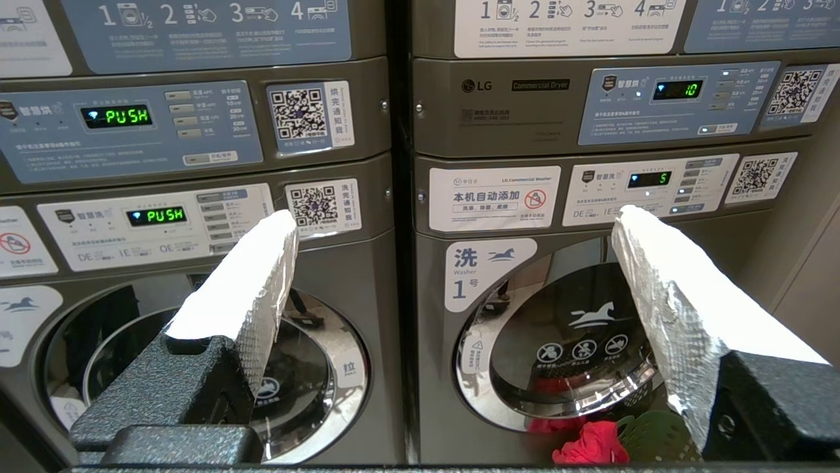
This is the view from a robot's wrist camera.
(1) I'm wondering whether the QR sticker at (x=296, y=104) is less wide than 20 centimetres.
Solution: yes
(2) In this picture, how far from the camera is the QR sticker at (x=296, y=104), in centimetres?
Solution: about 53.3 centimetres
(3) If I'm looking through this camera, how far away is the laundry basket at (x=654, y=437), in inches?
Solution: about 40.1 inches
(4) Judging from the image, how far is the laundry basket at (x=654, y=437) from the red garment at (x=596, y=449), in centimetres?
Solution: about 20.8 centimetres
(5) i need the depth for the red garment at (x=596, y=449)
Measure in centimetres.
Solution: about 92.0 centimetres
